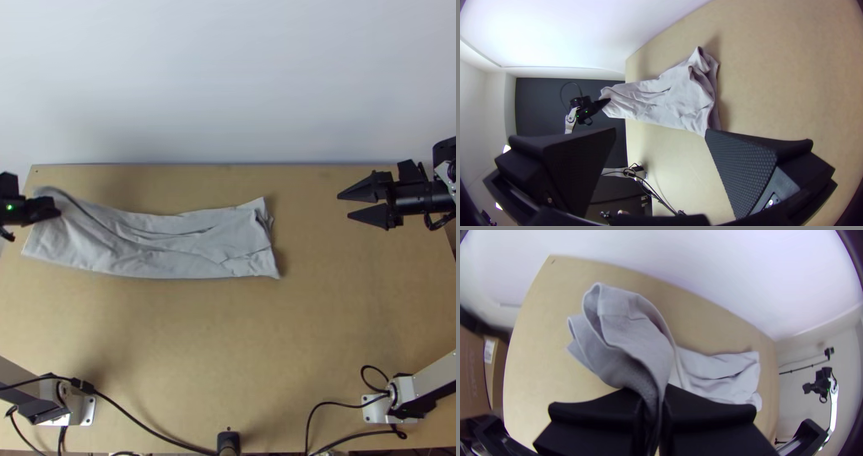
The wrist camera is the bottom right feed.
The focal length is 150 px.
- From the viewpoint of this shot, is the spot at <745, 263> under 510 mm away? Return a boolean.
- True
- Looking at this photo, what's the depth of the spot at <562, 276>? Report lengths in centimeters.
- About 24.4 cm
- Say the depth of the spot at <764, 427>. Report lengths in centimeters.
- About 46.2 cm
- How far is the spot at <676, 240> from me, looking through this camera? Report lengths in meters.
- About 0.249 m
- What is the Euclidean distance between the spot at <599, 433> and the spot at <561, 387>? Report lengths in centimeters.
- About 21.7 cm
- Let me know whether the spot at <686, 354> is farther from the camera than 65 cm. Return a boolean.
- False
